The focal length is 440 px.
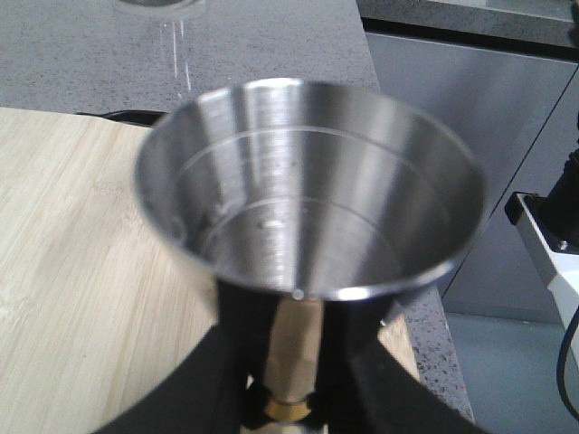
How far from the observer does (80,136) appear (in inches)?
10.94

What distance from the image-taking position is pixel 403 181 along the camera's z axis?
96 millimetres

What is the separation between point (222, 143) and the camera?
0.096 m

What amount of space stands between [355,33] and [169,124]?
19.54 inches

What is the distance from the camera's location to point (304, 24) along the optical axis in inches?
20.96

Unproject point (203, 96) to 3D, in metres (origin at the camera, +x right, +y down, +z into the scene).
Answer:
(-0.018, -0.021, 0.090)

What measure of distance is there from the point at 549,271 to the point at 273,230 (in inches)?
15.23

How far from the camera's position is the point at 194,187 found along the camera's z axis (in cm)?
9.1

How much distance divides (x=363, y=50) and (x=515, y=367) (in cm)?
104.2

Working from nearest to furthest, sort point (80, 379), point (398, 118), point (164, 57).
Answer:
point (398, 118)
point (80, 379)
point (164, 57)

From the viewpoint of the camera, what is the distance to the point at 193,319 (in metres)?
0.192

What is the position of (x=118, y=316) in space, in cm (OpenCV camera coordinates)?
(-7.2, 4.9, 18.9)

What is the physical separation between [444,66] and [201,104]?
74.3cm

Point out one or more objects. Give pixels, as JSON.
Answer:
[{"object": "gold band", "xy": [288, 411]}]

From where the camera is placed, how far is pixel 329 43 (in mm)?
498

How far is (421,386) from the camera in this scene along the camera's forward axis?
0.223 feet

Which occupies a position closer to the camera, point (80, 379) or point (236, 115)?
point (236, 115)

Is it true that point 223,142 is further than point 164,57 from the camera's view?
No
